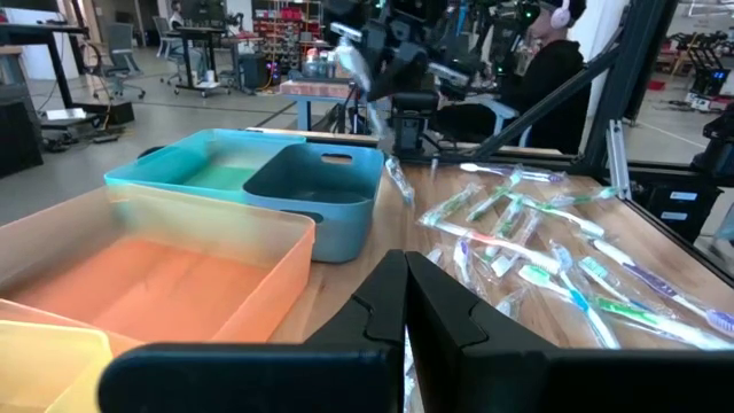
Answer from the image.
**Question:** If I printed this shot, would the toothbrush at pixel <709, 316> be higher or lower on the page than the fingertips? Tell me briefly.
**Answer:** The toothbrush at pixel <709, 316> is lower in the shot.

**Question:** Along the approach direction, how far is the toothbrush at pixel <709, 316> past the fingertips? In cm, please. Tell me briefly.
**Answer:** Still 19.9 centimetres.

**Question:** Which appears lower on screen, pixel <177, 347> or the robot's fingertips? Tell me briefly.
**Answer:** Pixel <177, 347> is lower in the 2D image.

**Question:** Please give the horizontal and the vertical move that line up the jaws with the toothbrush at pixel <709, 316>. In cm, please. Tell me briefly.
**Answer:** 31.3 centimetres right and 15.9 centimetres down should do it.

